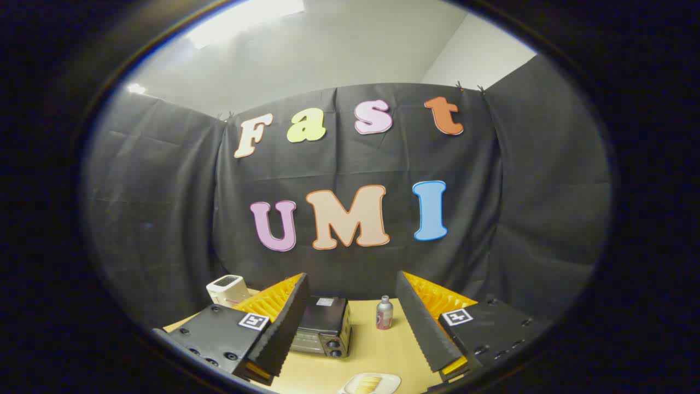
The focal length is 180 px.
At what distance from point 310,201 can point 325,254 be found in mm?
293

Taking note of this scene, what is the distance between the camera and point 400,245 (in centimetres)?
76.3

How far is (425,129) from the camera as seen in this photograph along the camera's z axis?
0.751m

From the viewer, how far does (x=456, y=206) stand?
734 millimetres

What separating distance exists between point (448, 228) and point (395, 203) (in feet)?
0.944

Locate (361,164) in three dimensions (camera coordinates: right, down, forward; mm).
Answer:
(29, -201, 784)

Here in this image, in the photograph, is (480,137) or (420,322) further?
(480,137)

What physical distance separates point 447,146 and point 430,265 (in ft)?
2.141

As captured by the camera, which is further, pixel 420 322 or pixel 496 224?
pixel 496 224

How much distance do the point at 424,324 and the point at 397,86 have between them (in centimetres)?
110.9

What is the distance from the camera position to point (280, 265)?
2.786 feet

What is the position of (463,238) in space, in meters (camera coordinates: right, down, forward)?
(0.511, 0.188, 0.722)

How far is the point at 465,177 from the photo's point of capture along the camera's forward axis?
28.62 inches

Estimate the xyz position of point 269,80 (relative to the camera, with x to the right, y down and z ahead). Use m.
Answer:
(-0.936, -1.551, 1.310)

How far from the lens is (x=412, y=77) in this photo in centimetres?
144.3

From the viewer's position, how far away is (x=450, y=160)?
0.731m

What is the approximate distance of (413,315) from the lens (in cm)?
9.0

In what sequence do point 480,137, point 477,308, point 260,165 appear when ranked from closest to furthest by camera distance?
point 477,308 < point 480,137 < point 260,165

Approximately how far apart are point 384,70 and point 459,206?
1.838 metres

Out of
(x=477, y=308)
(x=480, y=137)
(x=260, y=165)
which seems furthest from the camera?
(x=260, y=165)

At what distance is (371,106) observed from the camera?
2.610 ft

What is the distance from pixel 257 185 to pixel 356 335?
3.107ft

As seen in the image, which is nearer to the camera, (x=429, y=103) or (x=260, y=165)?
(x=429, y=103)
